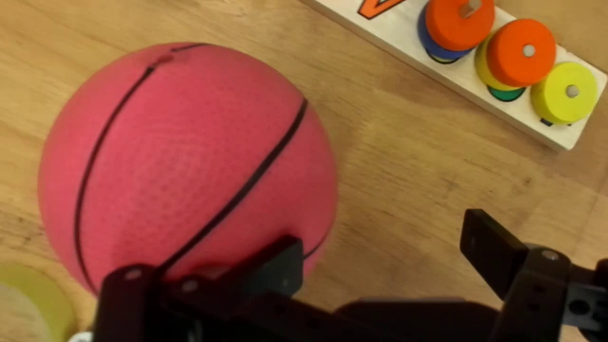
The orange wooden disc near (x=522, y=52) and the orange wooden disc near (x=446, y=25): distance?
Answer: 46 mm
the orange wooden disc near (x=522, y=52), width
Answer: 37 mm
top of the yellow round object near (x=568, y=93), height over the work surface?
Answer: 25 mm
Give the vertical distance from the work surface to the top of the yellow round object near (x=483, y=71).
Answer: 22 mm
